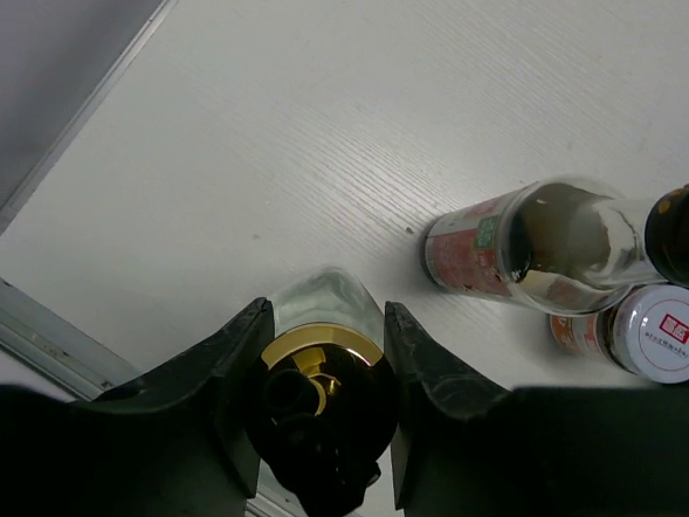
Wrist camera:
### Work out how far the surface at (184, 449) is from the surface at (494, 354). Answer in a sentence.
The surface at (184, 449) and the surface at (494, 354) sit about 339 millimeters from each other.

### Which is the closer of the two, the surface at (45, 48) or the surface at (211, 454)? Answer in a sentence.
The nearer to the camera, of the surface at (45, 48) and the surface at (211, 454), is the surface at (211, 454).

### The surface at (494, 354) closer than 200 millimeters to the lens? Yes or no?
No.

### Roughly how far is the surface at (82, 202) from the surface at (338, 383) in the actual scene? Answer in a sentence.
The distance from the surface at (82, 202) to the surface at (338, 383) is 316 millimeters.

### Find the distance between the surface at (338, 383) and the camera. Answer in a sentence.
From the lens, the surface at (338, 383) is about 111 millimeters away.

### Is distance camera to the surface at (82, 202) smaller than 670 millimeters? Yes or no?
Yes.

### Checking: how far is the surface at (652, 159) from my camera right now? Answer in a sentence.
The surface at (652, 159) appears at a camera distance of 383 millimeters.

